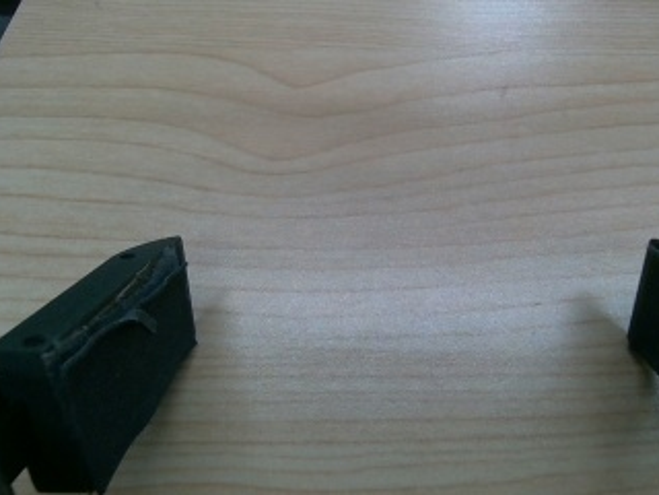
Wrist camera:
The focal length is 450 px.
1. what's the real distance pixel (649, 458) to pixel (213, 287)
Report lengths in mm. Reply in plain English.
About 99 millimeters.
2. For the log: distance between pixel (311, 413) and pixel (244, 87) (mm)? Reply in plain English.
It comes to 92 millimeters.
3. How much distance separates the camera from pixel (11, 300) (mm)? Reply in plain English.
I'd estimate 110 millimeters.
